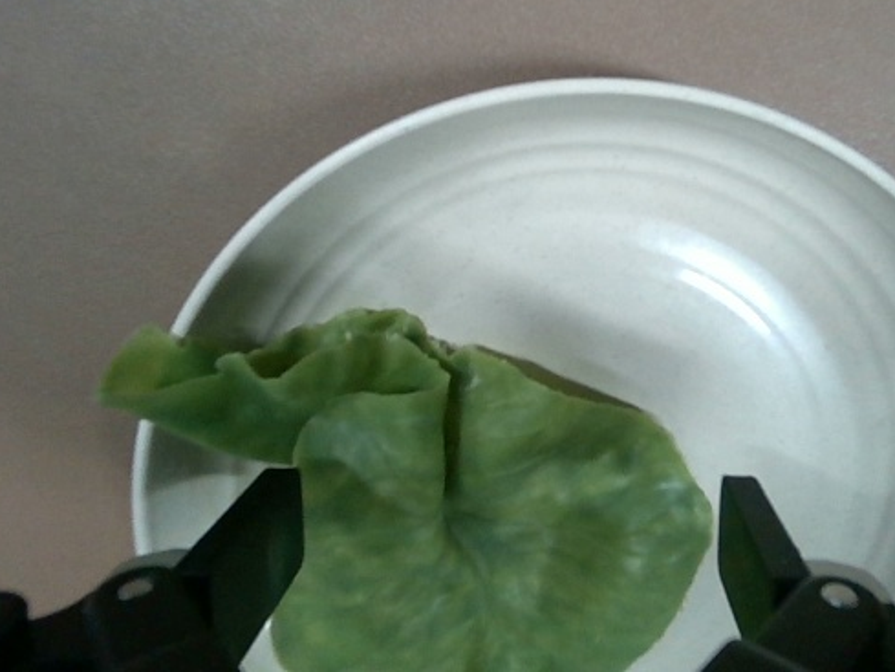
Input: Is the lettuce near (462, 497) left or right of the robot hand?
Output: Left.
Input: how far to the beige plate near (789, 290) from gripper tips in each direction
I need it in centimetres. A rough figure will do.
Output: 6 cm to the right, 5 cm up, 0 cm forward.
